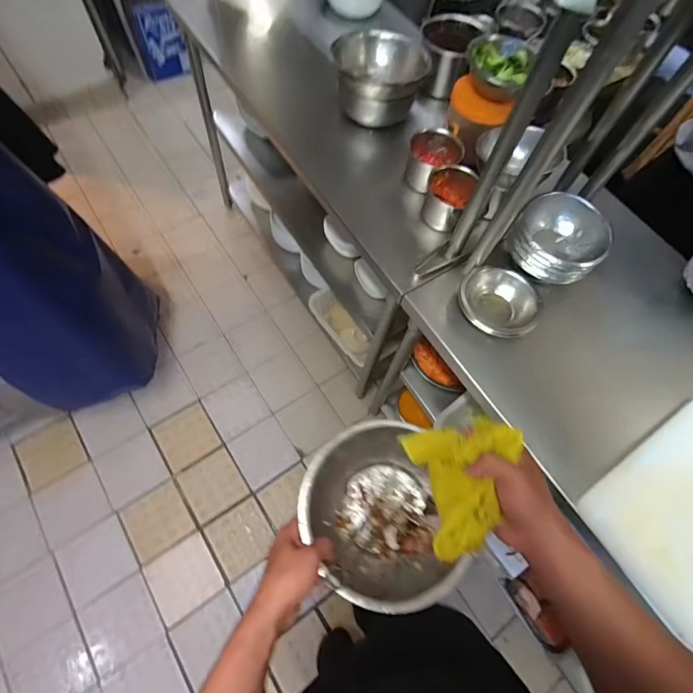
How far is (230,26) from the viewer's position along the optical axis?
4.007 ft

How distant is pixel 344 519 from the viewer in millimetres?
594

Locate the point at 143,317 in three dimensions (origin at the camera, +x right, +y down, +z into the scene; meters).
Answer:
(-0.632, -0.089, 1.239)

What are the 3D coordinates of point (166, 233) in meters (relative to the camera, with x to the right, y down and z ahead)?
(-0.815, -0.514, 1.809)

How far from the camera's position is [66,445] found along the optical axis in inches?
55.74

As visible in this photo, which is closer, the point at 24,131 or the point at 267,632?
the point at 267,632

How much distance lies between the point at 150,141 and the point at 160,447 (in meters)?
1.556

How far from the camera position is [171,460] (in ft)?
4.701

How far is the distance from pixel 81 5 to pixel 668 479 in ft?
8.841

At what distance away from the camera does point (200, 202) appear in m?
1.886

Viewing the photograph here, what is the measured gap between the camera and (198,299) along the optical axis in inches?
66.76

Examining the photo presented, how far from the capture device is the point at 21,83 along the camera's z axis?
1801mm

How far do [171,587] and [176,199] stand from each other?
1.610 meters

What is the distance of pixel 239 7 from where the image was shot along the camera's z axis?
47.09 inches

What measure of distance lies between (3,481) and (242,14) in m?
1.707

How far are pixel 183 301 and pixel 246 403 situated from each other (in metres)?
0.534

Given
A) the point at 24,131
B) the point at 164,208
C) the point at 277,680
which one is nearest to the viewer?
the point at 24,131

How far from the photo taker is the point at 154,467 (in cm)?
142.7

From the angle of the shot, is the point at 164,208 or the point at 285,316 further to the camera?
the point at 164,208

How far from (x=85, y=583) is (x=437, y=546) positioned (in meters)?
1.405

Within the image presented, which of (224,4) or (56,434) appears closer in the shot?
(224,4)

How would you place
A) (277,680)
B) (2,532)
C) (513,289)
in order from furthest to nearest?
(2,532)
(277,680)
(513,289)

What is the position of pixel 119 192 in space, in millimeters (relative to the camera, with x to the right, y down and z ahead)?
(-1054, -716, 1855)
